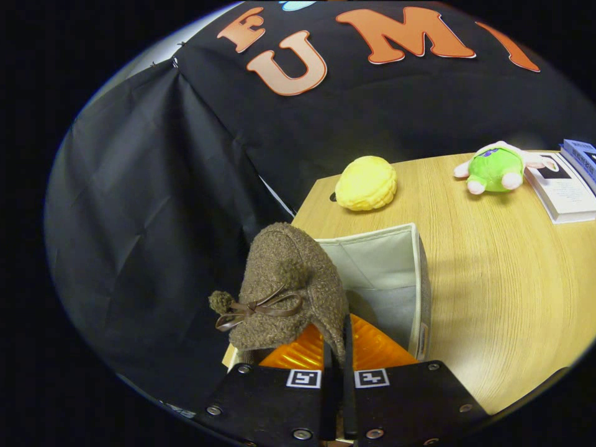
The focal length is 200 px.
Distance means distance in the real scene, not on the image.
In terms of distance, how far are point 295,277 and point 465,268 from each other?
30.7cm

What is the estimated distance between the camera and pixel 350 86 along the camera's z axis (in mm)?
540

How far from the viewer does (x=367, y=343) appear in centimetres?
9.1

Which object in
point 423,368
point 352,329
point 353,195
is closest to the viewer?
point 423,368

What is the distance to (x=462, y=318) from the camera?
0.192 meters

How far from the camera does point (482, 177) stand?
0.913 ft

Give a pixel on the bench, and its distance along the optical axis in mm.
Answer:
[495, 267], 208 mm

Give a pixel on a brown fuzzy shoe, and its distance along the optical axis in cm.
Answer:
(287, 288), 12.4 cm

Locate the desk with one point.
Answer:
(513, 292)

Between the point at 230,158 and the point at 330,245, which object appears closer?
the point at 330,245

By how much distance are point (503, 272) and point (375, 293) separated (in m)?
0.232

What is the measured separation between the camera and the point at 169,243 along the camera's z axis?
2.331 feet

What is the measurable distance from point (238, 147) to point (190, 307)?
34.23 inches

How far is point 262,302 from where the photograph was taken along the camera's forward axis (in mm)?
117

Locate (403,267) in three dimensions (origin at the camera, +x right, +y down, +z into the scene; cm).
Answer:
(13.8, 6.7, 23.6)

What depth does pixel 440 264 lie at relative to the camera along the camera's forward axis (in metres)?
0.287

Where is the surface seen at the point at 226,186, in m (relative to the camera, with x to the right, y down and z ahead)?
(-0.347, -0.200, 0.918)

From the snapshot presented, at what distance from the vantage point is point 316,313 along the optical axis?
0.112 m

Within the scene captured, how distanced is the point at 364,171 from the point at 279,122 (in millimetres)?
552

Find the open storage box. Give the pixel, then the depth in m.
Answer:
[392,272], 0.253 m

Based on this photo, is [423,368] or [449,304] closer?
[423,368]
